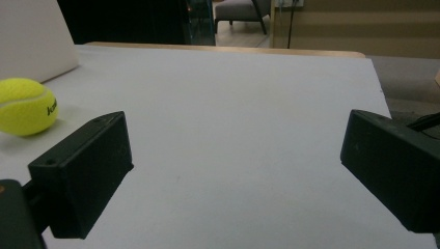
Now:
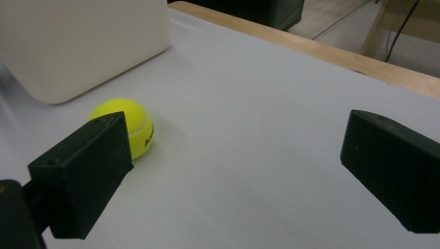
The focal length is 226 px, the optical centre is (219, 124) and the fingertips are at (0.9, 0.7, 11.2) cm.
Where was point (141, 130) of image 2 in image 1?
[41, 97]
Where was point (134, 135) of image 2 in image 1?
[33, 100]
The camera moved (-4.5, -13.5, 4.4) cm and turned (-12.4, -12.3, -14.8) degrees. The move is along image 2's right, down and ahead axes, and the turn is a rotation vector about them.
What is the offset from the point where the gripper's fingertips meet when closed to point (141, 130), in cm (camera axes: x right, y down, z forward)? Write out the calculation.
Match in image 1: (41, 97)
Lens distortion: small
With the camera's turn undone = (41, 97) rotated by (12.4, 12.3, 14.8) degrees = (118, 16)
Disparity in y = 16 − 130 = -114 px
Pixels from centre = 16 − 124 = -108 px
Depth = (focal length × move down − pixels from centre × move ahead) ÷ disparity = (226 × (-13.5) − (-108) × 4.4) ÷ (-114) = (-3051 − (-475.2)) ÷ (-114) = -2575.8 ÷ (-114) = 22.6 cm
Right of the camera = (x − centre x) × depth ÷ focal length = (141 − 219) × 22.6 ÷ 226 = -7.8 cm
Down from the camera = (y − centre y) × depth ÷ focal length = (130 − 124) × 22.6 ÷ 226 = 0.6 cm
From the fingertips = (right, down, depth) − fingertips = (-7.8, 0.6, 22.6) − (0.9, 0.7, 11.2) = (-8.7, -0.1, 11.4) cm
Would the fingertips close on that exact spot? no
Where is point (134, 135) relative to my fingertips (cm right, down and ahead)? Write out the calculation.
Match in image 1: (33, 100)
Lens distortion: small
With the camera's turn undone = (33, 100) rotated by (12.4, 12.3, 14.8) degrees = (111, 17)
Disparity in y = 17 − 135 = -118 px
Pixels from centre = 17 − 124 = -107 px
Depth = (focal length × move down − pixels from centre × move ahead) ÷ disparity = (226 × (-13.5) − (-107) × 4.4) ÷ (-118) = (-3051 − (-470.8)) ÷ (-118) = -2580.2 ÷ (-118) = 21.9 cm
Right of the camera = (x − centre x) × depth ÷ focal length = (134 − 219) × 21.9 ÷ 226 = -8.2 cm
Down from the camera = (y − centre y) × depth ÷ focal length = (135 − 124) × 21.9 ÷ 226 = 1.1 cm
From the fingertips = (right, down, depth) − fingertips = (-8.2, 1.1, 21.9) − (0.9, 0.7, 11.2) = (-9.1, 0.4, 10.7) cm
Would the fingertips close on that exact spot? no
